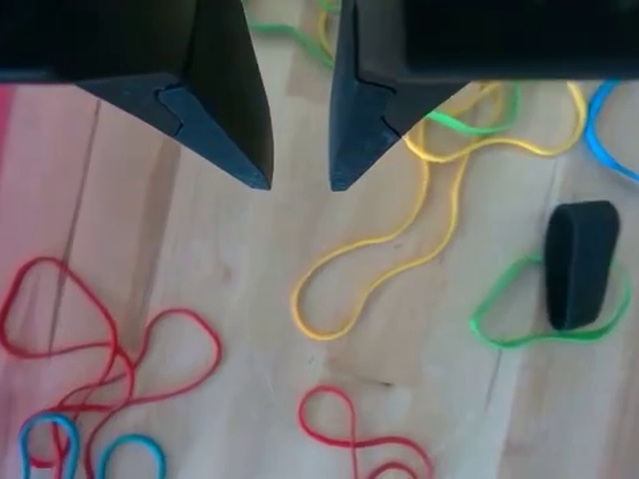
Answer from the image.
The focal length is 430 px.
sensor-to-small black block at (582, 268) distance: 6.8 in.
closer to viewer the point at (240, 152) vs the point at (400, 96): The point at (400, 96).
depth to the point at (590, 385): 7.6 in.
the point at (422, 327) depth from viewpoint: 7.8 in.
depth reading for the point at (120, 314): 8.3 in.
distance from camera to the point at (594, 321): 7.3 in.
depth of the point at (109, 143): 8.3 in.
